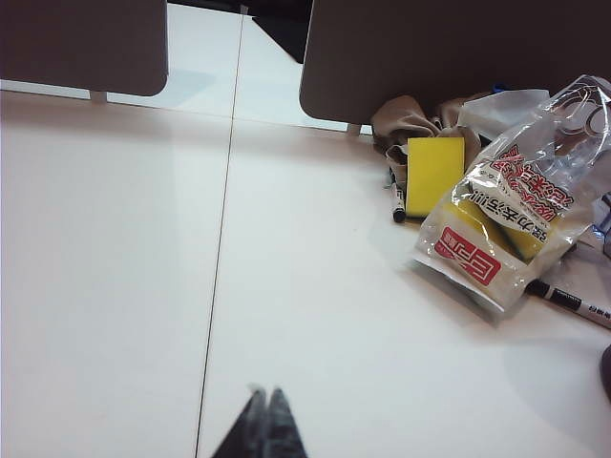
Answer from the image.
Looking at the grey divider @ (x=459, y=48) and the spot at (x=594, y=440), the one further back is the grey divider @ (x=459, y=48).
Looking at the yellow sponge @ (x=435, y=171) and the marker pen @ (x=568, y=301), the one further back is the yellow sponge.
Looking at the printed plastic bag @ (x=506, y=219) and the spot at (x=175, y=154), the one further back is the spot at (x=175, y=154).
